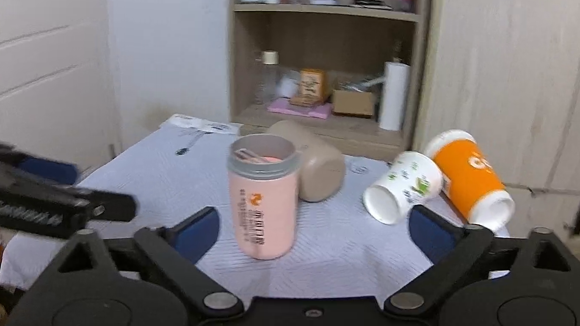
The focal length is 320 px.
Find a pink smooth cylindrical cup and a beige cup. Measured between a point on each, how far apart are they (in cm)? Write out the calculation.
Pink smooth cylindrical cup: at (263, 192), depth ≈ 25.0 cm
Beige cup: at (322, 163), depth ≈ 35.7 cm
Gap in the image plane ≈ 5.2 cm
Depth gap = 35.7 - 25.0 = 10.7 cm
Distance = √(gap in the image plane² + depth gap²) = √(5.2² + 10.7²) = 11.9 cm
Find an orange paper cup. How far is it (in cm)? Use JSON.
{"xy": [475, 189], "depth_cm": 33.6}
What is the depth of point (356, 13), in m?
0.684
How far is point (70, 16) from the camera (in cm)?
95.8
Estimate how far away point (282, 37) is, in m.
1.011
